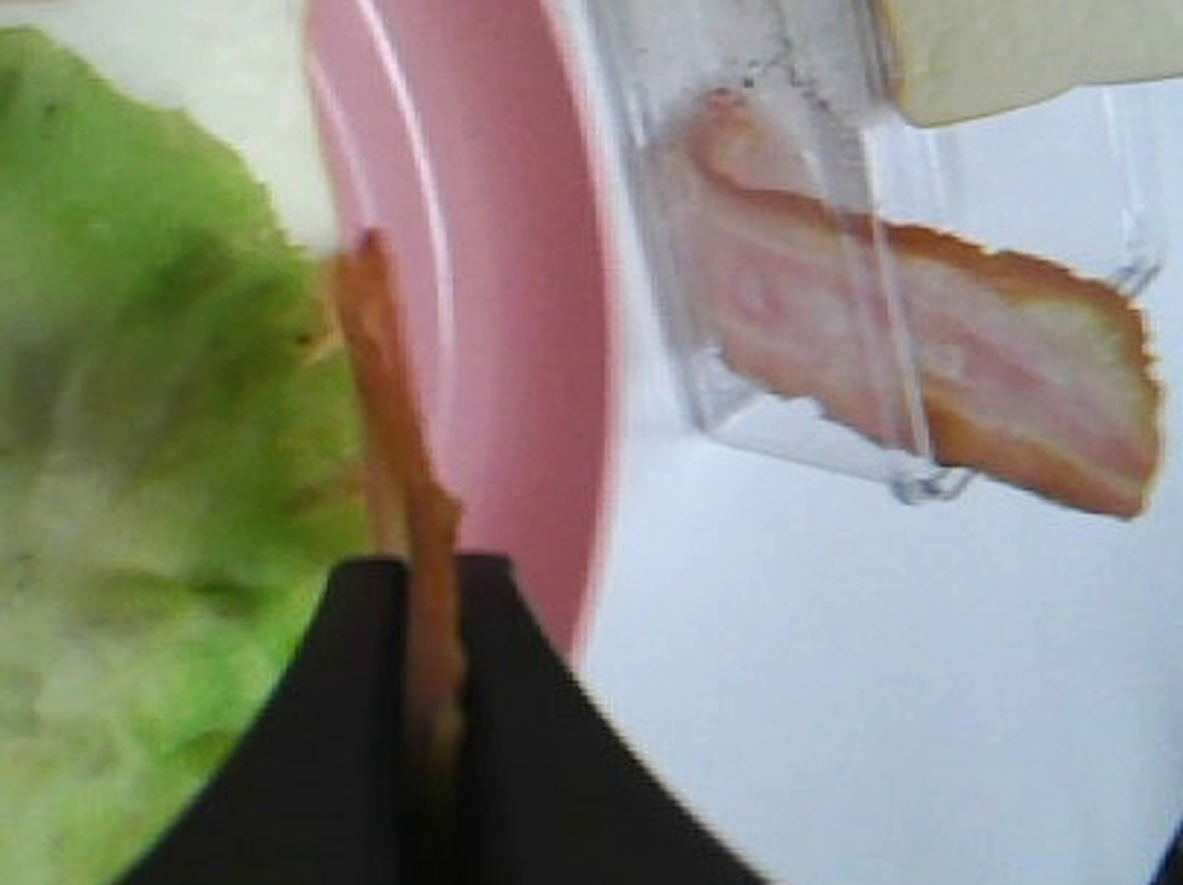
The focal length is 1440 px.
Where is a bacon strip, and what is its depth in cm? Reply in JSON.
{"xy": [1041, 395], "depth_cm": 23.3}
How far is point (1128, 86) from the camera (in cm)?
32.9
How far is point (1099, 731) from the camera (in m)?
0.455
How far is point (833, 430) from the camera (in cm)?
26.9
